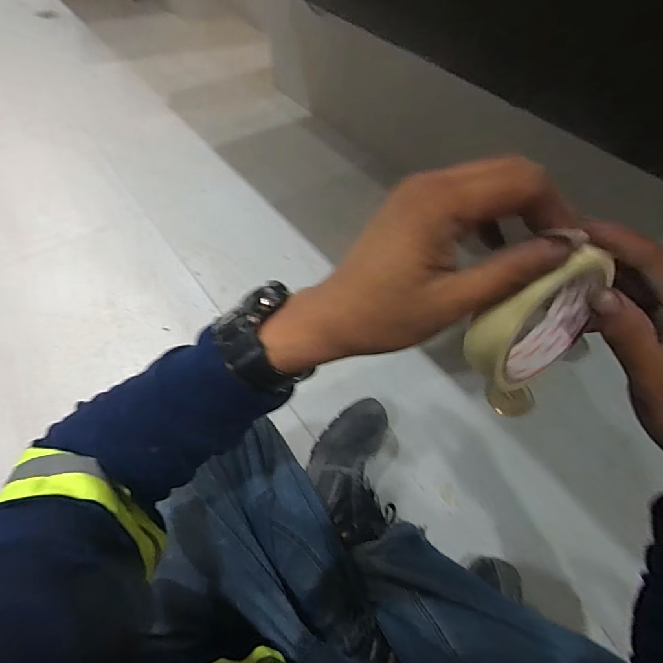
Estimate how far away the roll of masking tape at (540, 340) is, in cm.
22.6
